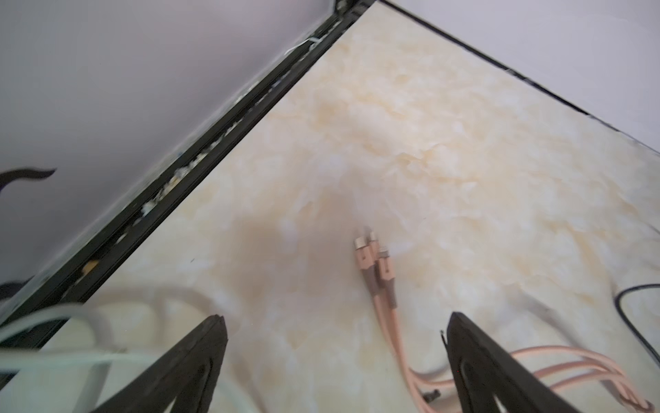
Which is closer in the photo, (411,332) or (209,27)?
(411,332)

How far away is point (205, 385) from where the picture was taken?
8.2 centimetres

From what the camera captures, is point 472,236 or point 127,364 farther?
point 472,236

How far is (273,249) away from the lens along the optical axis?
166 millimetres

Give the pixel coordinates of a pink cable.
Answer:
[384, 285]

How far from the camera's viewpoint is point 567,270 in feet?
0.663

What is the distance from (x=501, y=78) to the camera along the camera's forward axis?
11.85 inches

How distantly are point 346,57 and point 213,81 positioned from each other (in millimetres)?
144

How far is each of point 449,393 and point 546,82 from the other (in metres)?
0.397

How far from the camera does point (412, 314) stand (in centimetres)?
16.5

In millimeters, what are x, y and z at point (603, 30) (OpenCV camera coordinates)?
(317, -182, 269)

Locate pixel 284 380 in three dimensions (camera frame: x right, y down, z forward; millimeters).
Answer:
(-30, 102, 137)

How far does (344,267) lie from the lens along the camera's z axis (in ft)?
0.556

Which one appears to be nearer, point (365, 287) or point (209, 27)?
point (365, 287)

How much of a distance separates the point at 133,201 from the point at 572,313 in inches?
15.14

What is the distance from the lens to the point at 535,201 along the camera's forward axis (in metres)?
0.227

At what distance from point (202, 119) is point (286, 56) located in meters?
0.142

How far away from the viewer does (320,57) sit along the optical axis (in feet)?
0.843
